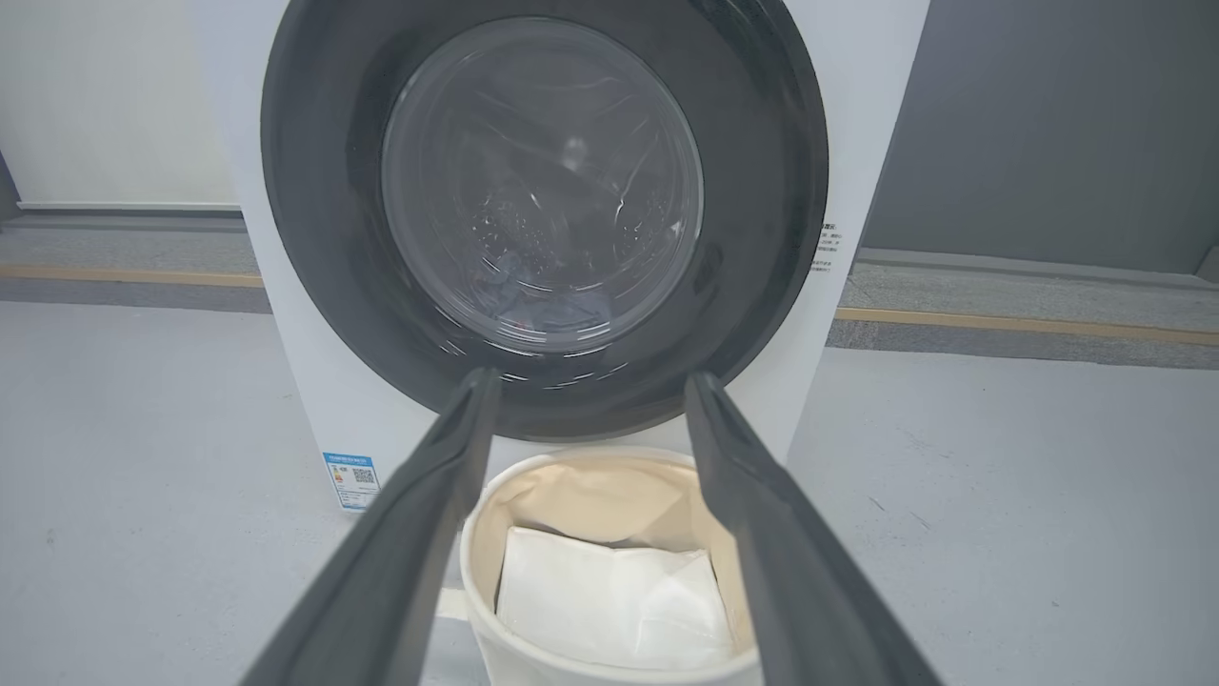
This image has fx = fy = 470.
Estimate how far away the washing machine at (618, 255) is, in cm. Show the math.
True size: about 63.0 cm
Edge pixels: (256, 255), (852, 255)
Size in the image = 852 - 256 = 596 px
Depth = focal length * true size / size in the image = 470 * 63.0 / 596 = 49.7 cm
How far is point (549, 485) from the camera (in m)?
0.583
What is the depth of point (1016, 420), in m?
1.052
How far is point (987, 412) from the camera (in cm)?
108.1
